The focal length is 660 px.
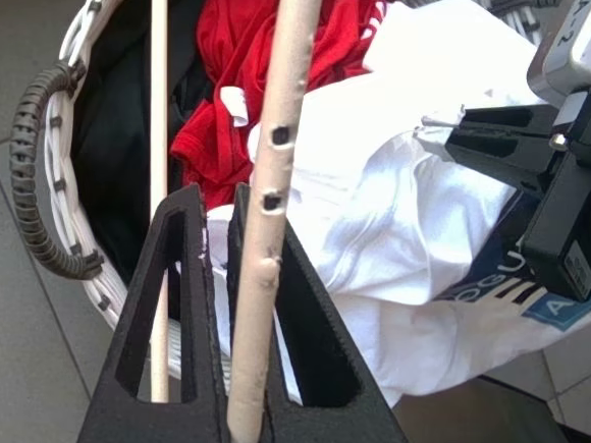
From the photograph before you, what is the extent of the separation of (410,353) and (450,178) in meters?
0.11

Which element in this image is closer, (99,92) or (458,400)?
(99,92)

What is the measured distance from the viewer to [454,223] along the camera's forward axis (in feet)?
1.36

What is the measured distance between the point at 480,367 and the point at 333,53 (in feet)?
0.74

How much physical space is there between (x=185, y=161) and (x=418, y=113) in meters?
0.14

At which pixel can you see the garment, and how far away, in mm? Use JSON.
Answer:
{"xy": [403, 215], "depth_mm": 376}

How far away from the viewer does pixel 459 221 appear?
0.42m

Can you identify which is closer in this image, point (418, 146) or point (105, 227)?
point (418, 146)

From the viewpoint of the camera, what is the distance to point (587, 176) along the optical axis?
10.00 inches

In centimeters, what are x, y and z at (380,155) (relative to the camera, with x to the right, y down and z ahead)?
(4.2, -3.4, 36.2)

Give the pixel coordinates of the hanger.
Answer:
(284,84)

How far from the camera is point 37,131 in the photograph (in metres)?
0.31

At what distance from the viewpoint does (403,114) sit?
1.234 feet

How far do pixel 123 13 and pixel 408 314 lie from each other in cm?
26.9

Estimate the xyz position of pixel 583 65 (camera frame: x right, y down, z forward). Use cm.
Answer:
(8.9, -5.0, 23.7)

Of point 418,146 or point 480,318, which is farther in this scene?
point 480,318

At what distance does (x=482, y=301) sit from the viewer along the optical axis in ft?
1.50

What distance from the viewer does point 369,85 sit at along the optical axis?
1.330ft

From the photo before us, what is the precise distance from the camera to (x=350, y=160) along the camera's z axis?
37.7 cm
